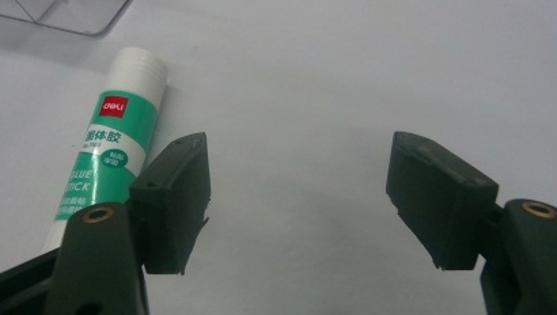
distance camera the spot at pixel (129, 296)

4.7 centimeters

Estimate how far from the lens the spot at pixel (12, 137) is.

14.4 centimeters

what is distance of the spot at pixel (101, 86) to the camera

15.8 centimeters

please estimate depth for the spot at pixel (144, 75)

13.4 centimeters

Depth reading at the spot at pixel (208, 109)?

15.2 centimeters

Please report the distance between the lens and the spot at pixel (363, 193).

13.3 centimeters

